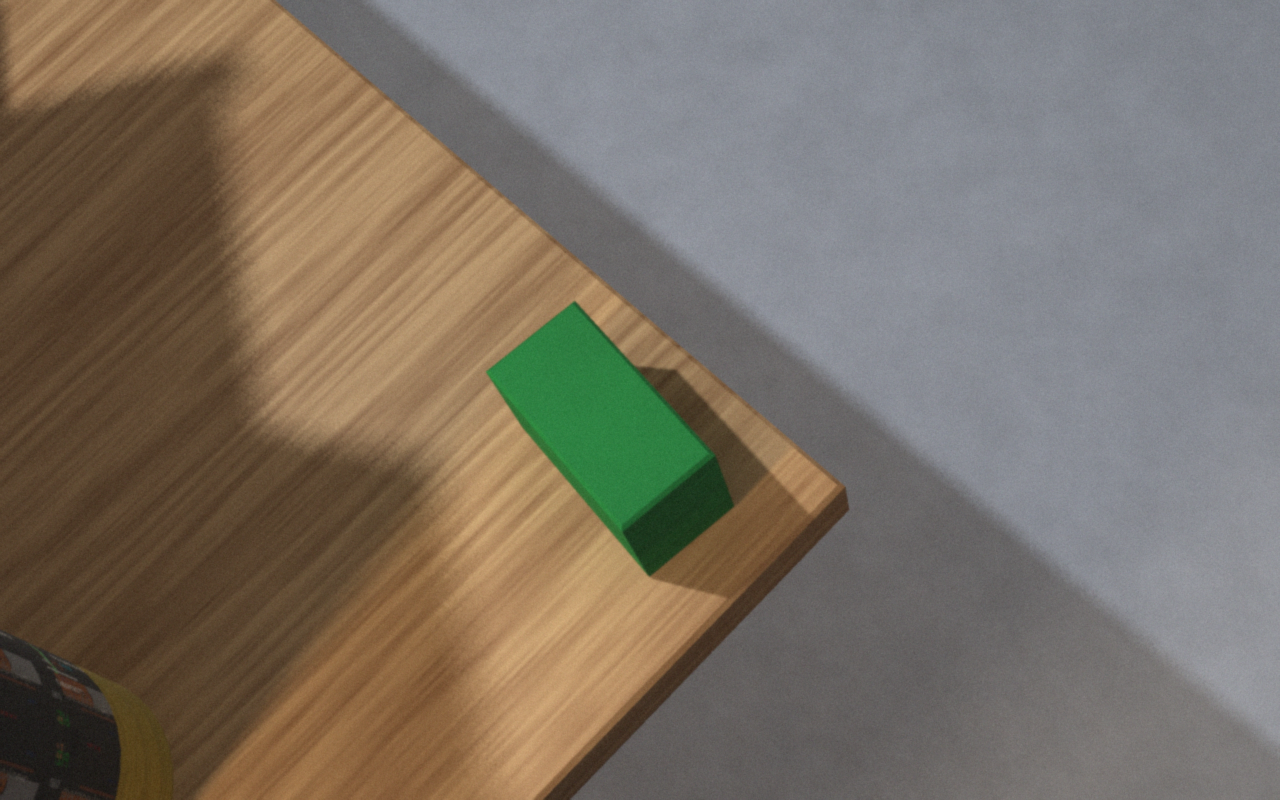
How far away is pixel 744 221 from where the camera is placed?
1574mm

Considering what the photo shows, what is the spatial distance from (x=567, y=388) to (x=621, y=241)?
1.067m

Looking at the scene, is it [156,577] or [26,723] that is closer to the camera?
[26,723]

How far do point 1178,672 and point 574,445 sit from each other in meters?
0.967

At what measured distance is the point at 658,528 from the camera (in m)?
0.531

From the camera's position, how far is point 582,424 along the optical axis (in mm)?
527

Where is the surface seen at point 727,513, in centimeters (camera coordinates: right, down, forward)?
(3.1, 4.0, 56.5)

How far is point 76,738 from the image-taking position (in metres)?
0.500

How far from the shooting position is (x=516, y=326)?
60.8cm

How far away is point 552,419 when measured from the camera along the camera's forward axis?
52.9 centimetres

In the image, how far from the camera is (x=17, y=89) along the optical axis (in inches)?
27.31

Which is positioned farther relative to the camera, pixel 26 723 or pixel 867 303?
pixel 867 303

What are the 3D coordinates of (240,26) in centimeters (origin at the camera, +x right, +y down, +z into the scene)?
(-17.1, -16.0, 68.6)

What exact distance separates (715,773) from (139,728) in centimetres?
88.4

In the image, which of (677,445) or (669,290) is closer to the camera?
(677,445)

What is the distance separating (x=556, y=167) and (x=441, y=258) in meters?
1.026

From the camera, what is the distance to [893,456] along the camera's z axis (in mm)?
1456
